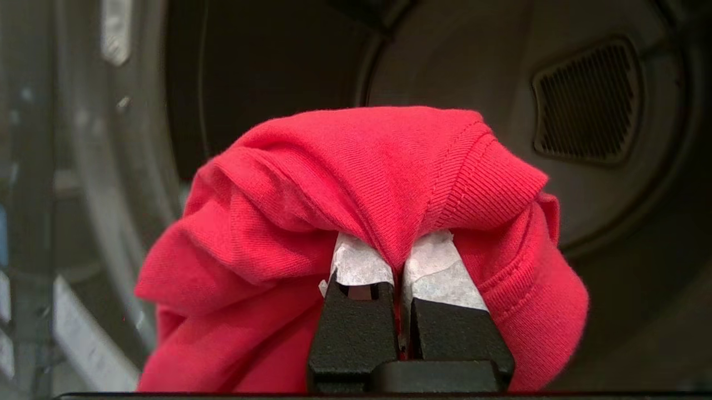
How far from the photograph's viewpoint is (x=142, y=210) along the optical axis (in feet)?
1.178

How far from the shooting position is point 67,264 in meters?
0.415

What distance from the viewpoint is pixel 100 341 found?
403 mm

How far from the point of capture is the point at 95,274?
0.387 meters

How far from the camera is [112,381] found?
0.404 metres

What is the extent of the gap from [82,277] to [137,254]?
105 millimetres

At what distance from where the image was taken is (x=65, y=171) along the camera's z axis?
0.384 m

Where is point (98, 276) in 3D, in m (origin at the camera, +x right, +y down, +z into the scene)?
(-0.275, 0.083, 0.384)

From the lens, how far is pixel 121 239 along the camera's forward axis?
1.180ft

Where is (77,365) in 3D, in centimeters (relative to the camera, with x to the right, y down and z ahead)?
(-34.9, 20.9, 44.9)

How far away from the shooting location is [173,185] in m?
0.344

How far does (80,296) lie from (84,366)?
9.8cm

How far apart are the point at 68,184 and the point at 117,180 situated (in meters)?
0.075

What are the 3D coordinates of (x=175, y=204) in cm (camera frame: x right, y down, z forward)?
(-17.3, 0.4, 34.7)

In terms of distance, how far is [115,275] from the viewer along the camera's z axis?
36.3 centimetres
